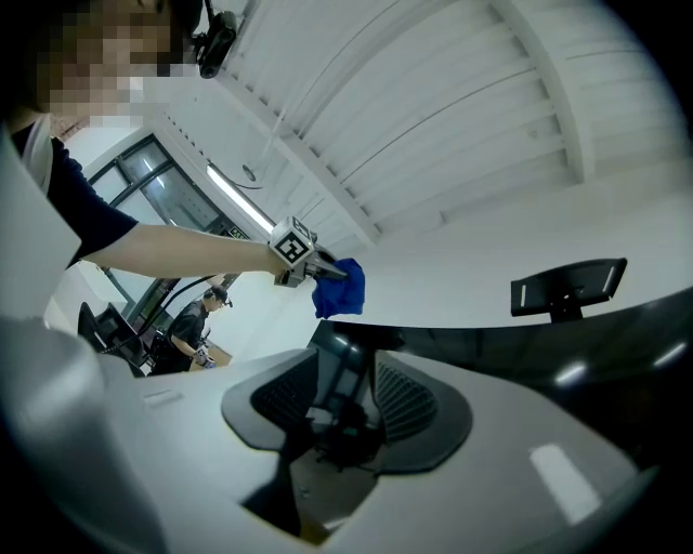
Question: is the cloth at (339, 287) further away than 20 cm from cam
[a] Yes
[b] No
Answer: a

Question: In this picture, how far from the camera is point (343, 334)?
[a] 64.4 cm
[b] 107.4 cm
[c] 38.6 cm
Answer: c

Question: In this image, which is closer: point (407, 254) or point (466, 311)?
[a] point (407, 254)
[b] point (466, 311)
Answer: b

Question: Report the depth value at point (230, 310).
[a] 430.4 cm
[b] 95.9 cm
[c] 203.2 cm
[d] 911.9 cm
Answer: c

Question: From the camera, how far is point (413, 152)?
[a] 61.7 cm
[b] 97.2 cm
Answer: b

Question: Estimate how far from the lens point (234, 150) is.
[a] 153.4 cm
[b] 230.9 cm
Answer: a

Question: Estimate the distance between the camera and point (324, 166).
[a] 37.3 cm
[b] 70.5 cm
[c] 133.2 cm
Answer: c

